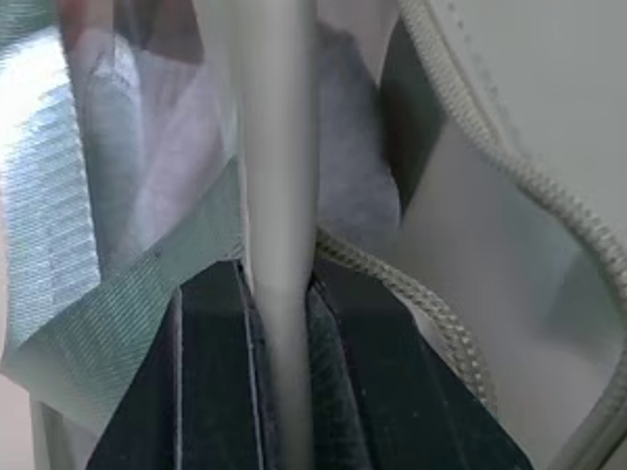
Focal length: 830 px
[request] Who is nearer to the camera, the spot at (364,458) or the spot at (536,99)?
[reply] The spot at (364,458).
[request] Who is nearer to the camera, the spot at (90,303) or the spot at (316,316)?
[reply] The spot at (316,316).
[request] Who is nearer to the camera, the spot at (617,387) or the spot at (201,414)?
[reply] The spot at (201,414).
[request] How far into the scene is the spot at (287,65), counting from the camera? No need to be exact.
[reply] 4 in.
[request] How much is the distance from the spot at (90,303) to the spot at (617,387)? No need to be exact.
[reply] 3 in.
